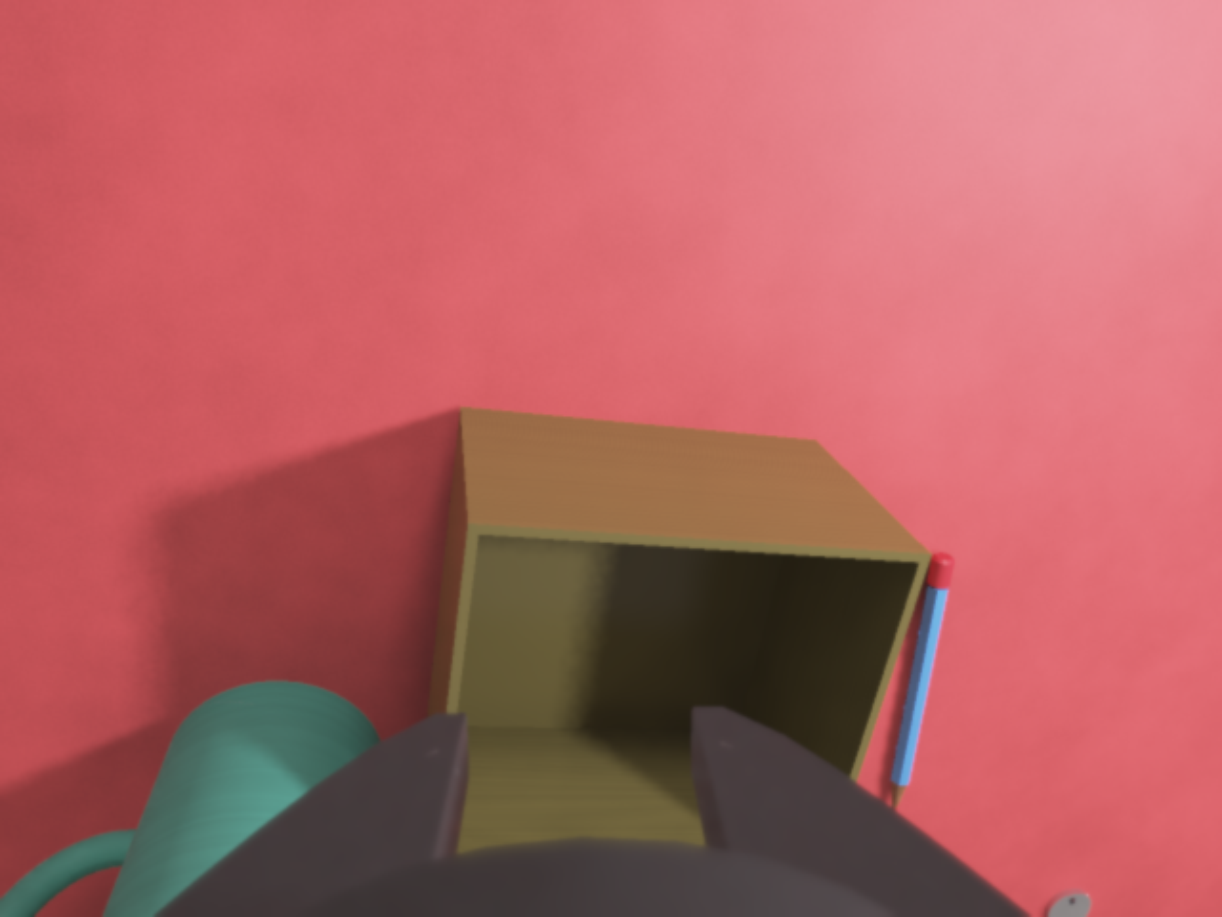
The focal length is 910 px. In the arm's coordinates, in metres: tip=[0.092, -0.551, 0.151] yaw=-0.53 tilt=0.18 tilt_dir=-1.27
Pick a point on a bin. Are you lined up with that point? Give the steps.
Bin: pixel (653, 621)
Going straight down, the gripper lands at: (500, 363)
Gap right in the image ≈ 0.045 m
Gap up in the image ≈ -0.088 m
Image right, in the arm's axes = (cos(yaw), sin(yaw)) = (cos(-0.53), sin(-0.53)) = (0.863, -0.506)
Image up, in the arm's axes = (-sin(yaw), cos(yaw)) = (0.506, 0.863)
Move = gap right × image right + gap up × image up = 0.045 × (0.863, -0.506) + (-0.088) × (0.506, 0.863) = (-0.006, -0.099) m
New position = tip + move = (0.092, -0.551) + (-0.006, -0.099) = (0.086, -0.650) m
Distance to move = √((-0.006)² + (-0.099)²) = 0.099 m
Lined up (within 0.02 m)? 0.099 ≥ 0.02, so no
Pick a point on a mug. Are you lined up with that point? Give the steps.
Mug: pixel (209, 793)
Going straight down, the gripper lands at: (500, 363)
Gap right in the image ≈ -0.084 m
Gap up in the image ≈ -0.099 m
Image right, in the arm's axes = (cos(yaw), sin(yaw)) = (cos(-0.53), sin(-0.53)) = (0.863, -0.506)
Image up, in the arm's axes = (-sin(yaw), cos(yaw)) = (0.506, 0.863)
Move = gap right × image right + gap up × image up = -0.084 × (0.863, -0.506) + (-0.099) × (0.506, 0.863) = (-0.123, -0.043) m
New position = tip + move = (0.092, -0.551) + (-0.123, -0.043) = (-0.031, -0.594) m
Distance to move = √((-0.123)² + (-0.043)²) = 0.130 m
Lined up (within 0.02 m)? 0.130 ≥ 0.02, so no
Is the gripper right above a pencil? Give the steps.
Pencil: pixel (921, 671)
Going straight down, the gripper lands at: (500, 363)
Gap right in the image ≈ 0.140 m
Gap up in the image ≈ -0.117 m
Image right, in the arm's axes = (cos(yaw), sin(yaw)) = (cos(-0.53), sin(-0.53)) = (0.863, -0.506)
Image up, in the arm's axes = (-sin(yaw), cos(yaw)) = (0.506, 0.863)
Move = gap right × image right + gap up × image up = 0.140 × (0.863, -0.506) + (-0.117) × (0.506, 0.863) = (0.062, -0.172) m
New position = tip + move = (0.092, -0.551) + (0.062, -0.172) = (0.154, -0.723) m
Distance to move = √(0.062² + (-0.172)²) = 0.183 m
Lined up (within 0.02 m)? 0.183 ≥ 0.02, so no
